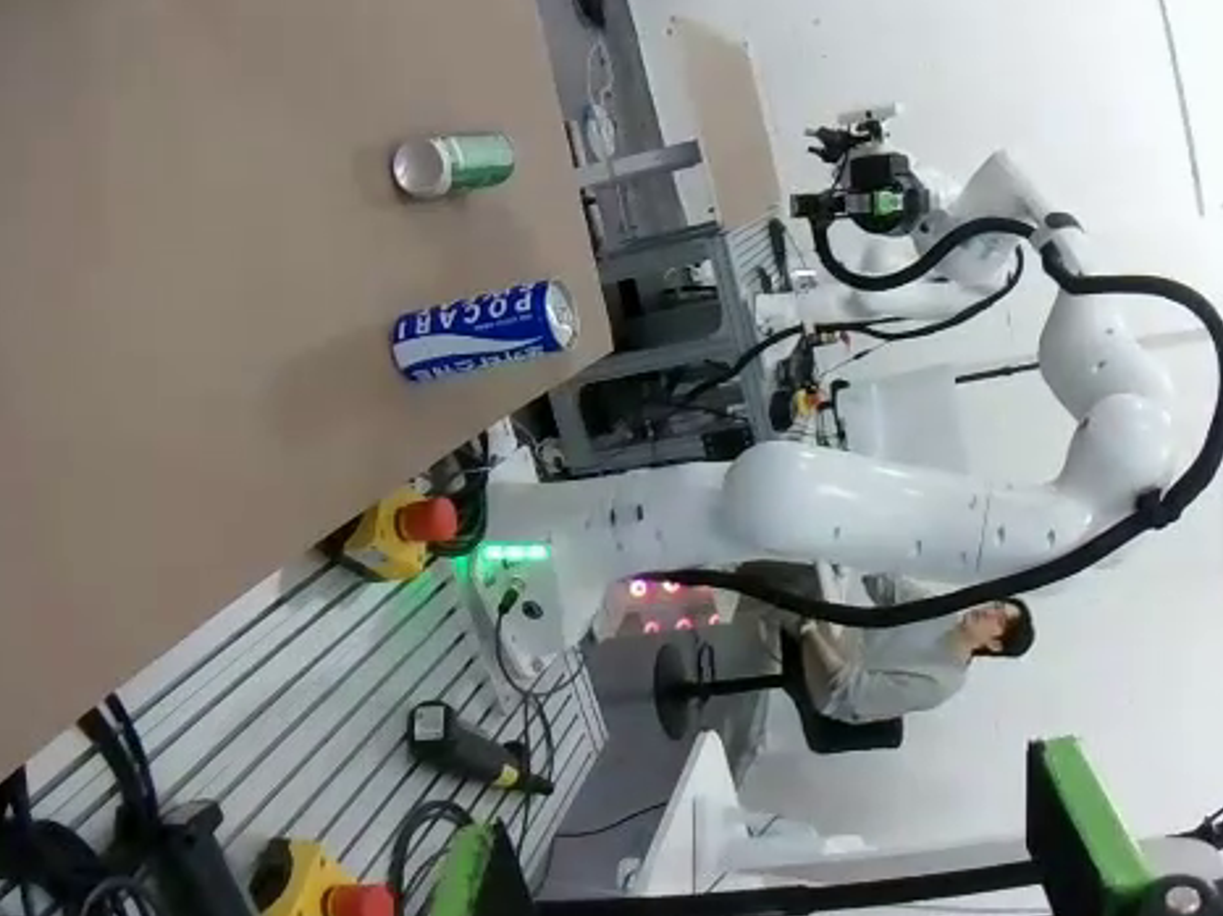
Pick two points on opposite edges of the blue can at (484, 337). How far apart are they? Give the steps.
Actual span ≈ 4.9 cm
Edge pixels: (475, 298), (491, 364)
Span in pixels = √((491 - 475)² + (364 - 298)²) = 68 px
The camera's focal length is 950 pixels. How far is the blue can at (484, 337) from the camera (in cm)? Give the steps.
Depth = focal length · actual span / span in pixels = 950 · 4.9 / 68 = 68.5 cm
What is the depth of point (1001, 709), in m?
3.785
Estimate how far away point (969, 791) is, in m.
3.341
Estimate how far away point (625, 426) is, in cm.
306.6
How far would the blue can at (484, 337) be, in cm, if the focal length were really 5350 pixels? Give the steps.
Depth = focal length · actual span / span in pixels = 5350 · 4.9 / 68 = 385.5 cm
